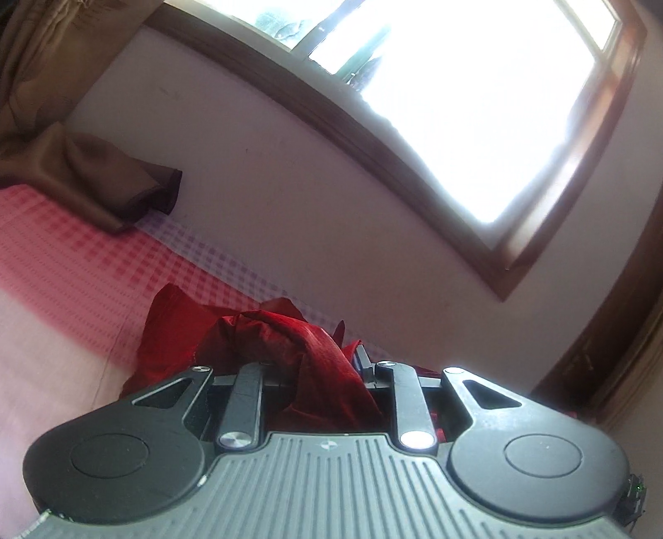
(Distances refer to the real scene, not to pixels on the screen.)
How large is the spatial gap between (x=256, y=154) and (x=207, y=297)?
11.02 inches

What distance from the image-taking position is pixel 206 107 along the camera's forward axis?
494mm

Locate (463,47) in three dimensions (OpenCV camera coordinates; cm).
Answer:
(32.7, -56.7, 55.2)

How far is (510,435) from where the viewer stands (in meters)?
0.055

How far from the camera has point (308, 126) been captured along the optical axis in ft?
1.750

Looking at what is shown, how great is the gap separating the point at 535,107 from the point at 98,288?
1024 mm

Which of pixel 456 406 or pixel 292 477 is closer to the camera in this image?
pixel 292 477

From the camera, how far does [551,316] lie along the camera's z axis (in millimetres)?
798

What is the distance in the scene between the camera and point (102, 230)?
0.383 m

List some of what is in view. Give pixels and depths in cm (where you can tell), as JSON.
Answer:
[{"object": "dark red garment", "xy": [265, 332]}, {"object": "pink checked bed sheet", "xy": [83, 265], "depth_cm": 30.5}, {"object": "bright wood-framed window", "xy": [477, 104]}, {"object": "brown curtain", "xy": [62, 174]}]

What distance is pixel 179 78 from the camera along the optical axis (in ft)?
1.511

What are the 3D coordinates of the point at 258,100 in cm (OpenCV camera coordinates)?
(-13.4, -33.0, 50.3)

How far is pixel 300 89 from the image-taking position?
0.506m

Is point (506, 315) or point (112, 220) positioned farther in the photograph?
point (506, 315)

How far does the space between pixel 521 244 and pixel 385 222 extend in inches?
16.46

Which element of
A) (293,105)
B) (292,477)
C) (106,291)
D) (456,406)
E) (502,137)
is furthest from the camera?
(502,137)

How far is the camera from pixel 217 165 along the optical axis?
543mm

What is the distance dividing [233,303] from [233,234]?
0.160m
